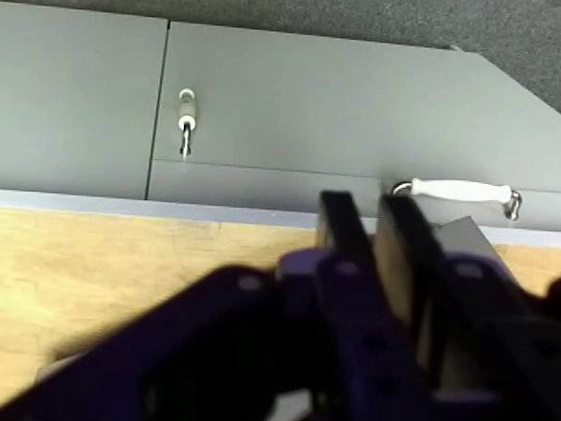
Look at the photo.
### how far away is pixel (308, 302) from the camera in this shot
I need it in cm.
Its depth is about 12.8 cm.

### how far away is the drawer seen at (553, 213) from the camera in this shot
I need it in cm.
Its depth is about 78.6 cm.

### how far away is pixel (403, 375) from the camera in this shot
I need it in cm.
Its depth is about 10.0 cm.

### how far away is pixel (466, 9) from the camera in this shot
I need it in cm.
Its depth is about 159.6 cm.

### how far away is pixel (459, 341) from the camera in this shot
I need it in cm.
Its depth is about 11.1 cm.

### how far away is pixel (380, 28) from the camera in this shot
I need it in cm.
Its depth is about 158.9 cm.

